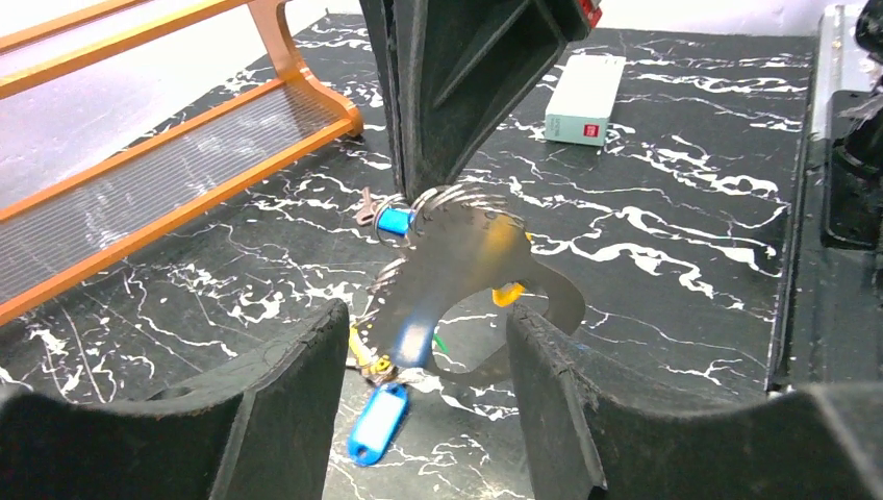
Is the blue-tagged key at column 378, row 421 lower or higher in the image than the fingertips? lower
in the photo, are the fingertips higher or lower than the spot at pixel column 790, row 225 lower
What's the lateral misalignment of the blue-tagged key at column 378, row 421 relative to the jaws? left 30 mm
